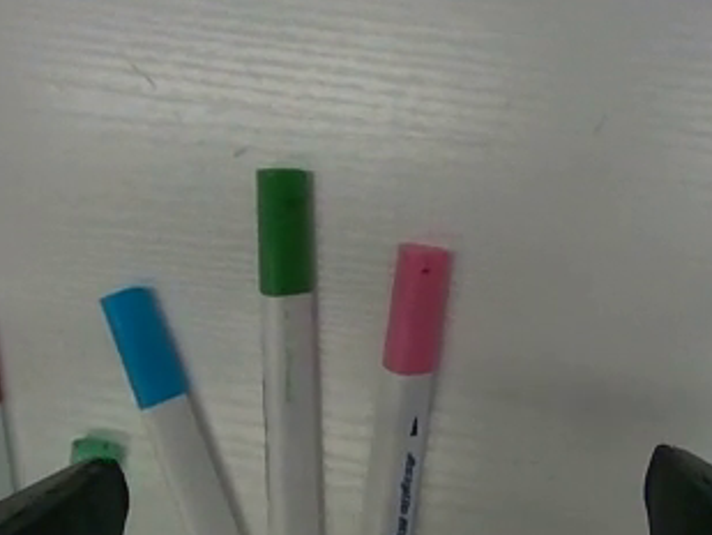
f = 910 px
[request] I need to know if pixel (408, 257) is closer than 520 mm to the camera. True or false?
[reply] True.
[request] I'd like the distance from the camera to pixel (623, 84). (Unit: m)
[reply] About 0.210 m from the camera.
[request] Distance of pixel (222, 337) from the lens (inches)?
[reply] I'd estimate 9.4 in.
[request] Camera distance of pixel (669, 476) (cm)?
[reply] 13.2 cm.
